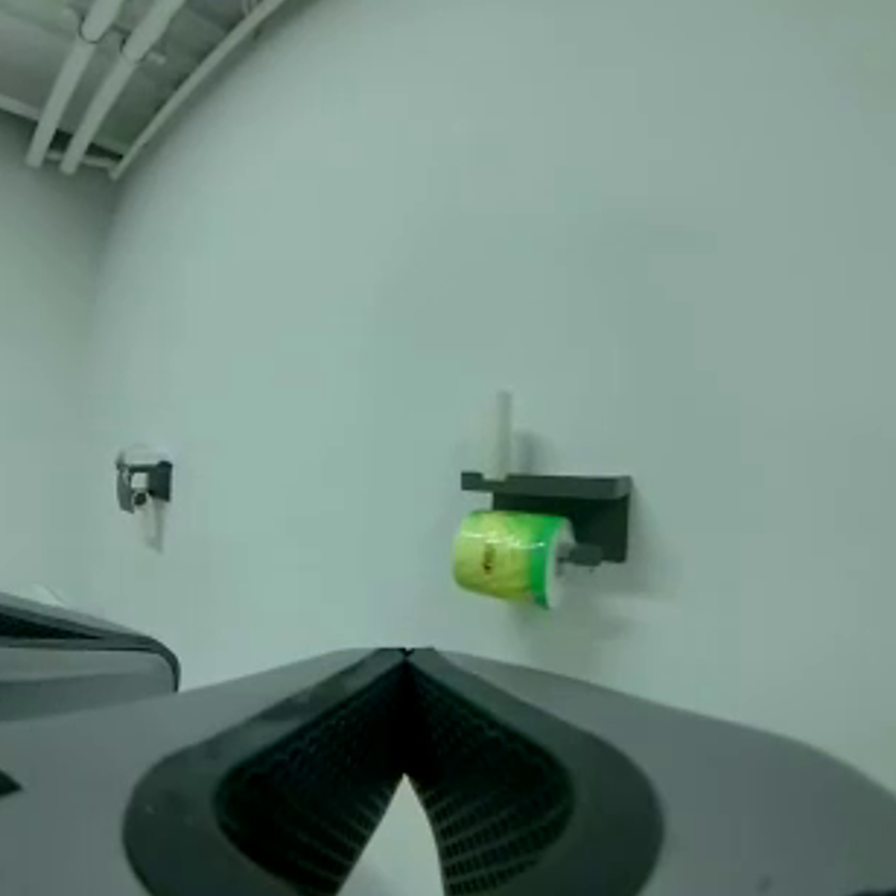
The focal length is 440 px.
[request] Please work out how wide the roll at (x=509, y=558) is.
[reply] about 11.2 cm
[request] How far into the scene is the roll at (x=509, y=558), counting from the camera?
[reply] about 41.7 cm
